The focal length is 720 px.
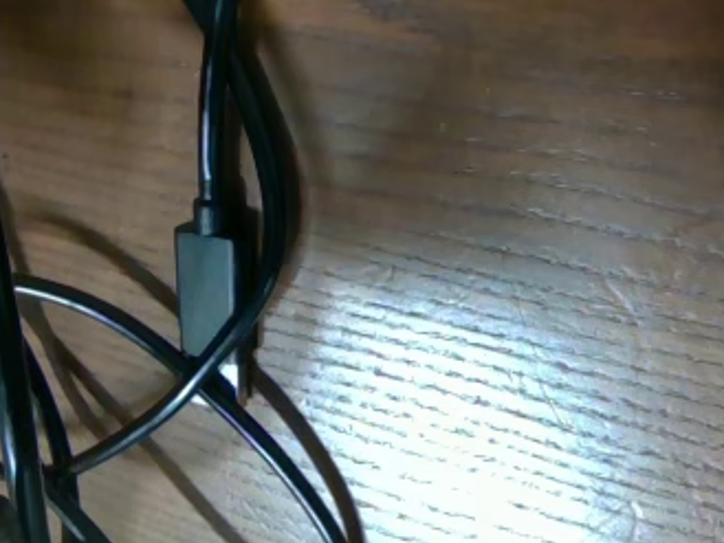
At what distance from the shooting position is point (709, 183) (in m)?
0.107

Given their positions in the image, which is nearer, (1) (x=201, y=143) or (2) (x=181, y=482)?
(1) (x=201, y=143)

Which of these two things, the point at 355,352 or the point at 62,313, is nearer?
the point at 355,352

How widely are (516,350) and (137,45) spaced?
0.297ft

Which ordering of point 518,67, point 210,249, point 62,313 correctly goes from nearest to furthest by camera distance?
1. point 518,67
2. point 210,249
3. point 62,313

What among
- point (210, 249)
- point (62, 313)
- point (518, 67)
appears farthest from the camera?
point (62, 313)

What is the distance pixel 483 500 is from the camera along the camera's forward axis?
5.37 inches

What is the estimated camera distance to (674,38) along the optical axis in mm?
104

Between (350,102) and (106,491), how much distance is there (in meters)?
0.115

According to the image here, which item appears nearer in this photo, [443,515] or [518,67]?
[518,67]

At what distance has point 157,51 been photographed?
135 mm

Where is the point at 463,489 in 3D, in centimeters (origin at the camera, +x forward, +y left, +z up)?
(13.7, -2.0, -4.3)

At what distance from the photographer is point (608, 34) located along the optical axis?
10.7 cm

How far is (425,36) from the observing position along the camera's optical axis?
11.7 cm

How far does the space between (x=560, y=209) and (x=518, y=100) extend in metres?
0.019

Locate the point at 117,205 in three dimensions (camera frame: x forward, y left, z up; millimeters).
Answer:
(149, 51, 14)

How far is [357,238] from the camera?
0.131 metres

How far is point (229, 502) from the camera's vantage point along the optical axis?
0.527ft

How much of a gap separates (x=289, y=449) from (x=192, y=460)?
26 millimetres

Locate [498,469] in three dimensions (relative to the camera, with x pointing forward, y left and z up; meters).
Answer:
(0.133, -0.026, -0.038)

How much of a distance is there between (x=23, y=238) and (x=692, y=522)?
5.85 inches

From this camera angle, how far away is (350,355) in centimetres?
13.8
